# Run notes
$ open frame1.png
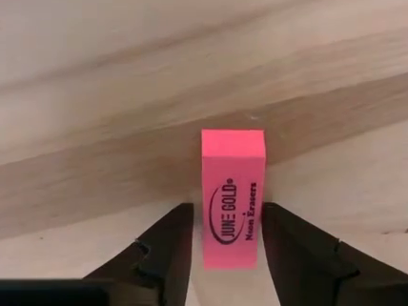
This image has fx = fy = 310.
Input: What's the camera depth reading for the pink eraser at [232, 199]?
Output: 0.100 meters.
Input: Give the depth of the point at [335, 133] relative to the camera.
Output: 0.099 meters.
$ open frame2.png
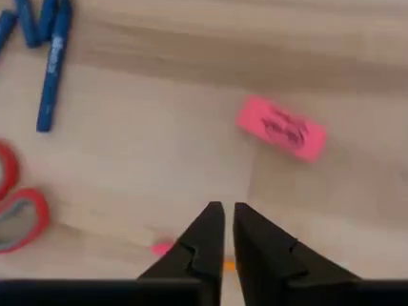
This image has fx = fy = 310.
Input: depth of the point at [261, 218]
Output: 0.091 meters.
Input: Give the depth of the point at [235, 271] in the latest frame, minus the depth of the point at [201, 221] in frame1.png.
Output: 0.086 meters.
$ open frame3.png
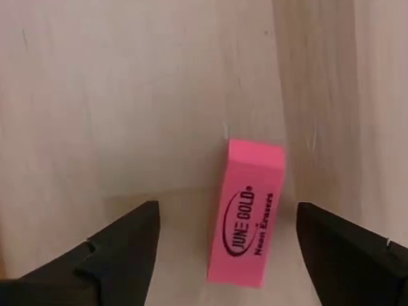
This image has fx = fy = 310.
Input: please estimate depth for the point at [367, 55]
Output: 0.104 meters.
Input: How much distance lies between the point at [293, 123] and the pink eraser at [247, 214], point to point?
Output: 0.034 meters.
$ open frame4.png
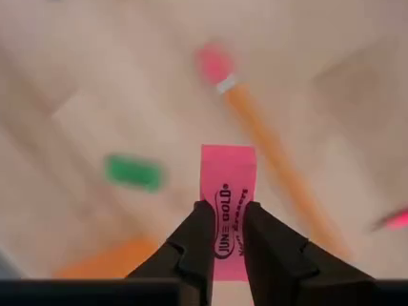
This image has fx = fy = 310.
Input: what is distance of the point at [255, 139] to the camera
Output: 0.207 meters.
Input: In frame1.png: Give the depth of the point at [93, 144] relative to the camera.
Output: 0.100 meters.
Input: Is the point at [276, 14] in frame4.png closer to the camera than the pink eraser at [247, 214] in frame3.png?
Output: No.
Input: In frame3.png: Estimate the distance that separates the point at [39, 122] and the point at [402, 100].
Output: 0.121 meters.
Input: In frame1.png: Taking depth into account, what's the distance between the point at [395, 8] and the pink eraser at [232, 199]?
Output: 0.072 meters.
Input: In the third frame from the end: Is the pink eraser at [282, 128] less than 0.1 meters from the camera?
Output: No.
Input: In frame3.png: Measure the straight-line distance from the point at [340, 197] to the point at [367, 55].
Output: 0.049 meters.
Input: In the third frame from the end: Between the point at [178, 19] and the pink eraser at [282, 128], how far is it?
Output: 0.087 meters.
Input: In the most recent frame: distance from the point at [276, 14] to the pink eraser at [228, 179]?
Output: 0.118 meters.
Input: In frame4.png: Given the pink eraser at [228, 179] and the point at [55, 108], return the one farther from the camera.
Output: The point at [55, 108].
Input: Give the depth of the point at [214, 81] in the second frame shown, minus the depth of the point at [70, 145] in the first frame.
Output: 0.083 meters.
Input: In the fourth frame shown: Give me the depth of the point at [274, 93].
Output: 0.193 meters.
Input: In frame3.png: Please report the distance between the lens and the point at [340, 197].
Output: 0.109 meters.
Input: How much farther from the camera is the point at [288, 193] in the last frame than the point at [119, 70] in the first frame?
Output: 0.126 meters.
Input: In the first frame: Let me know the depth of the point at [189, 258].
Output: 0.091 meters.
